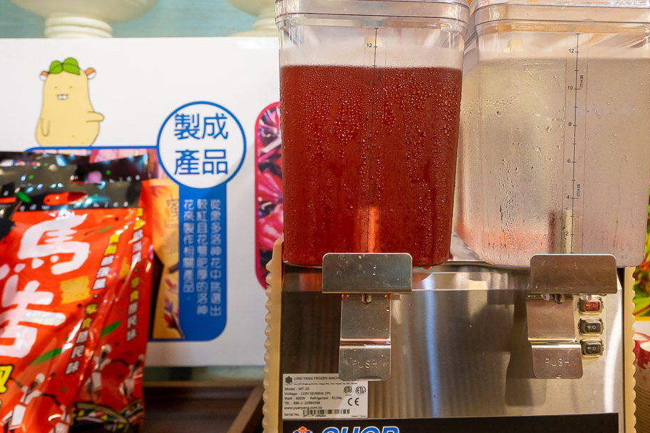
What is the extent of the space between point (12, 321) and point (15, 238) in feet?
0.68

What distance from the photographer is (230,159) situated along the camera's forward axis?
129 centimetres

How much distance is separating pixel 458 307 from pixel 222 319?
2.52ft

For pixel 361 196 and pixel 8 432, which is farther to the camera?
pixel 8 432

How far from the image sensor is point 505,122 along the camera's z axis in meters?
0.66

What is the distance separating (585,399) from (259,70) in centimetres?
111

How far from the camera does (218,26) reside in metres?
1.35

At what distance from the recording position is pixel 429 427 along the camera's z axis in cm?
72

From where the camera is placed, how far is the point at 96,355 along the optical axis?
40.6 inches

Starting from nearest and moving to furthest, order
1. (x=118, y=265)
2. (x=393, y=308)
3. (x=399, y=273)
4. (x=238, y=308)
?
(x=399, y=273), (x=393, y=308), (x=118, y=265), (x=238, y=308)

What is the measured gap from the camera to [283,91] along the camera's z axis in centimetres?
65

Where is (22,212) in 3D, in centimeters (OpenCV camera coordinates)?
(-73, -1, 108)

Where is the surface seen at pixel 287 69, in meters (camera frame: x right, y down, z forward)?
(-0.05, -0.21, 0.64)

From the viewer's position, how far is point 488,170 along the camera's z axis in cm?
68

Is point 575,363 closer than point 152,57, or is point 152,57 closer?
point 575,363

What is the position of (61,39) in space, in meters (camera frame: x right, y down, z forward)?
(-0.76, -0.51, 1.30)

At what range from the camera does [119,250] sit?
104cm

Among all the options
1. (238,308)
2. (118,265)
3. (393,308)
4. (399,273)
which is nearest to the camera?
(399,273)

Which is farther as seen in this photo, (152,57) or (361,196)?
(152,57)

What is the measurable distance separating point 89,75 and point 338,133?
1.00 metres

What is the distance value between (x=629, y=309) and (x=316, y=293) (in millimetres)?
530

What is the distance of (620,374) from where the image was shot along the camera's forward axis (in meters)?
0.73

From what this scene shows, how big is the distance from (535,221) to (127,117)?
3.70 feet
